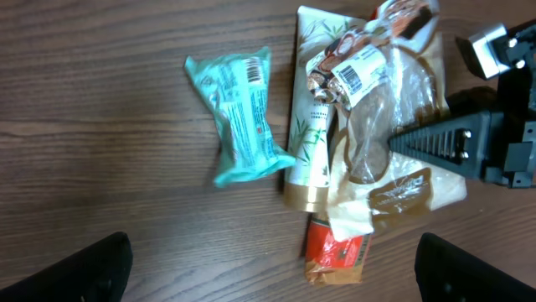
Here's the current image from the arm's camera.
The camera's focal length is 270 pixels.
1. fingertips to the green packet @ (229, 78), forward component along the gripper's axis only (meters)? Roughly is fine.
The green packet @ (229, 78) lies ahead of the gripper tips, along the gripper axis, by 0.18 meters.
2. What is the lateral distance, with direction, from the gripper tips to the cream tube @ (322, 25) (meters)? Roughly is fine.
The lateral move that lines the hand up with the cream tube @ (322, 25) is 0.06 meters right.
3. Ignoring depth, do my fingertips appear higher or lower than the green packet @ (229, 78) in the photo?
In the photo, the fingertips appear lower than the green packet @ (229, 78).
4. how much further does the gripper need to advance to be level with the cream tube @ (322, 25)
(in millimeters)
The remaining forward travel before the fingers are even with the cream tube @ (322, 25) is 241 millimeters.
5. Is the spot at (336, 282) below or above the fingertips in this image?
In the image, the spot at (336, 282) is below the fingertips.
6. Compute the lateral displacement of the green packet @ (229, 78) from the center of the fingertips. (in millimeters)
The left-right offset of the green packet @ (229, 78) with respect to the end effector is 36 millimeters left.
